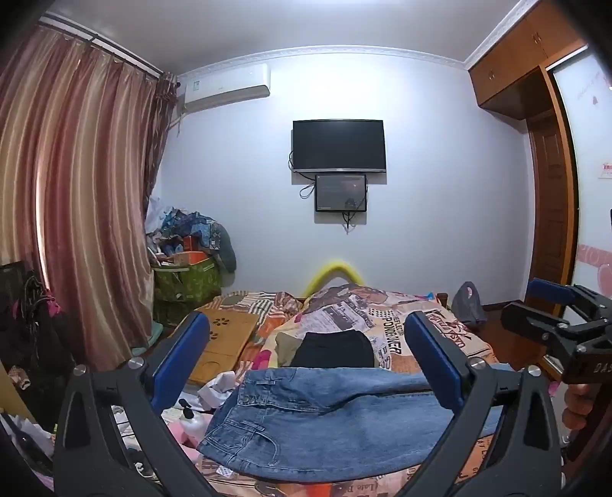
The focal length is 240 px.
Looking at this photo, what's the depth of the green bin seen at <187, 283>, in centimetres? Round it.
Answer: 158 cm.
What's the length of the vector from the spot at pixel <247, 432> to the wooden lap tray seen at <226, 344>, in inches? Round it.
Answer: 20 in.
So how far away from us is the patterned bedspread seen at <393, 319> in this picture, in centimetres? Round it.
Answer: 91 cm.
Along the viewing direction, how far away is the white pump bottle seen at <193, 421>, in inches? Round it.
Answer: 16 in.
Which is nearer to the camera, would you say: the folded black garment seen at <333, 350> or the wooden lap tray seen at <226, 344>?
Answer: The folded black garment.
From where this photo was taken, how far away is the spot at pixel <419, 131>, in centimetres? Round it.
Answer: 165 cm.
